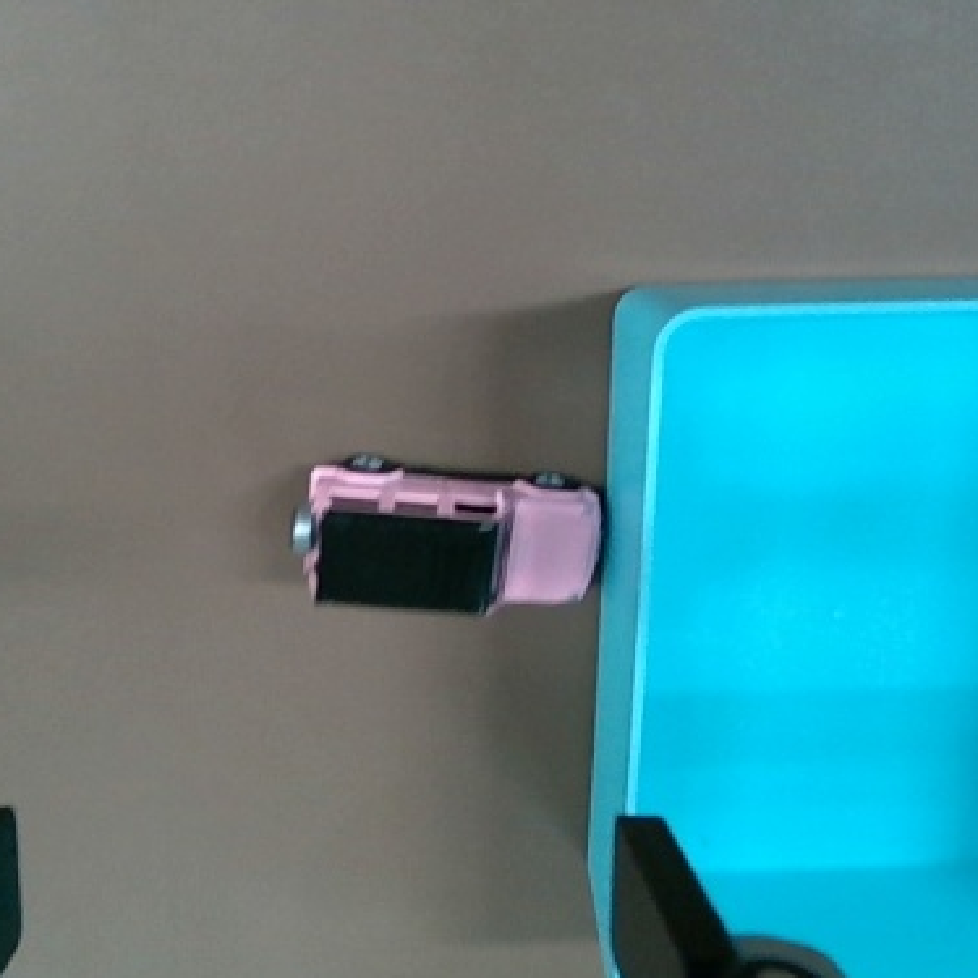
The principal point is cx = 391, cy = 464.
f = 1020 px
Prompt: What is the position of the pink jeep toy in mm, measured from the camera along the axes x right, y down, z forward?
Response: (1, 29, 403)

